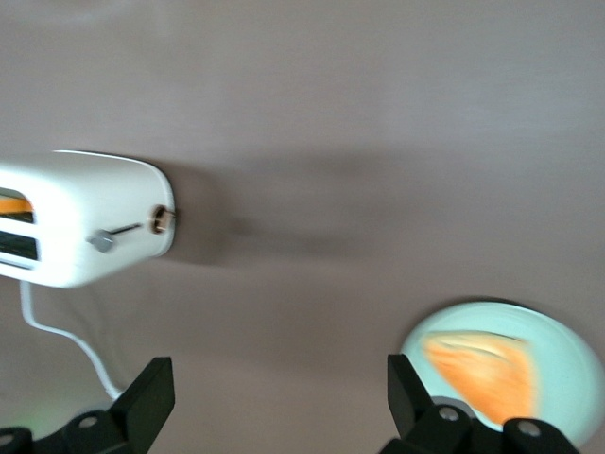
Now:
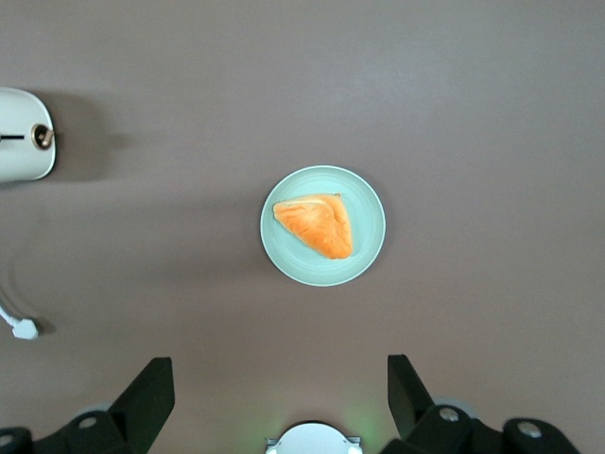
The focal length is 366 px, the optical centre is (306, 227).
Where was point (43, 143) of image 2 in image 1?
[159, 227]
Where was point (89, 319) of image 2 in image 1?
[186, 405]
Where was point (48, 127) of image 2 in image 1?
[166, 206]
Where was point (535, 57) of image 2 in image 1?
out of view
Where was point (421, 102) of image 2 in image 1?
out of view
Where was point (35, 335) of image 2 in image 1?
hidden
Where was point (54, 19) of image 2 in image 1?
[188, 83]
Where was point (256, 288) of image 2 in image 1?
[381, 425]
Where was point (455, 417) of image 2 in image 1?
on the gripper
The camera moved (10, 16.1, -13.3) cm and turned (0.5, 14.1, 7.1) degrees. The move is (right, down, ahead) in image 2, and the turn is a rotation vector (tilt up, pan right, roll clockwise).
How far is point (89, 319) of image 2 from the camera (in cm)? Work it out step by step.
In image 1: (186, 405)
Lens distortion: small
With the camera's turn undone = (186, 405) rotated by (-0.5, -14.1, -7.1) degrees = (102, 451)
Shift in y = 451 − 319 = 132 px
Pixels from centre = 451 − 227 = 224 px
Depth = (focal length × move down − pixels from centre × move ahead) / shift = (366 × 16.1 − 224 × (-13.3)) / 132 = (5892.6 − (-2979.2)) / 132 = 8871.8 / 132 = 67.2 cm
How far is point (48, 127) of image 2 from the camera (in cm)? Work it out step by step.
In image 1: (166, 206)
Lens distortion: small
With the camera's turn undone = (166, 206) rotated by (-0.5, -14.1, -7.1) degrees = (48, 233)
Shift in y = 233 − 127 = 106 px
Pixels from centre = 233 − 227 = 6 px
Depth = (focal length × move down − pixels from centre × move ahead) / shift = (366 × 16.1 − 6 × (-13.3)) / 106 = (5892.6 − (-79.8)) / 106 = 5972.4 / 106 = 56.3 cm
